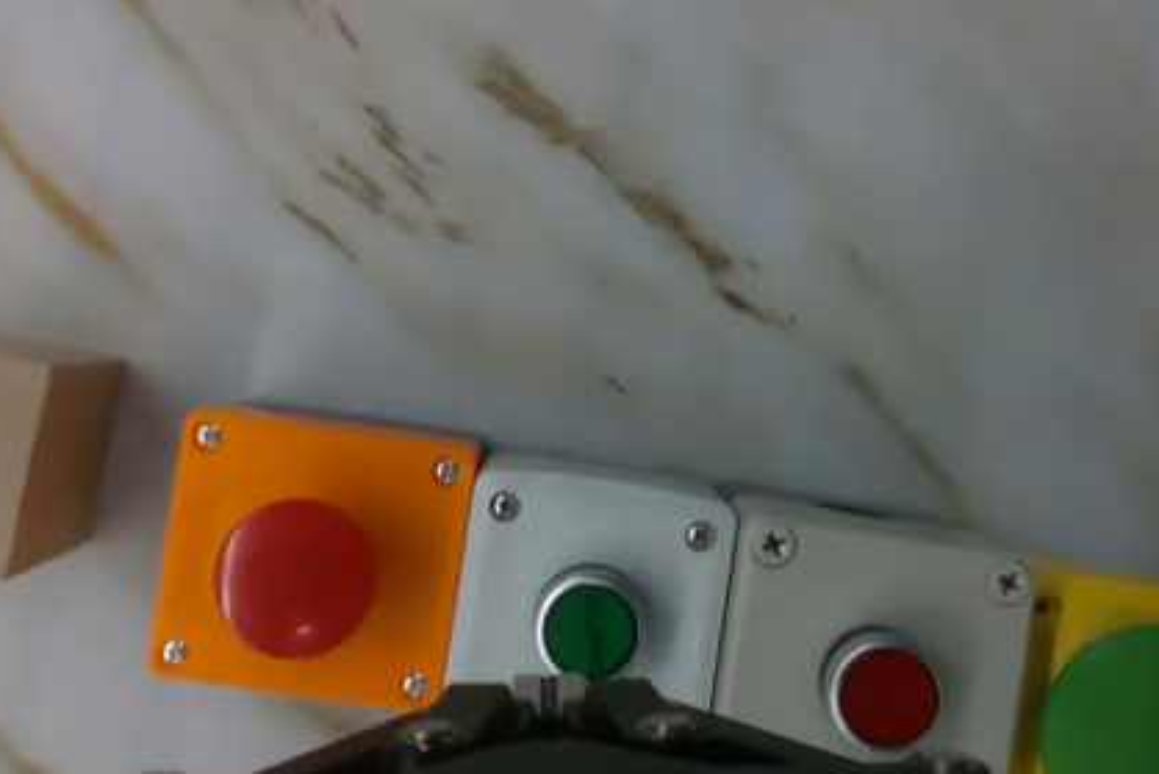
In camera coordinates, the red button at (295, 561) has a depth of 12 inches.
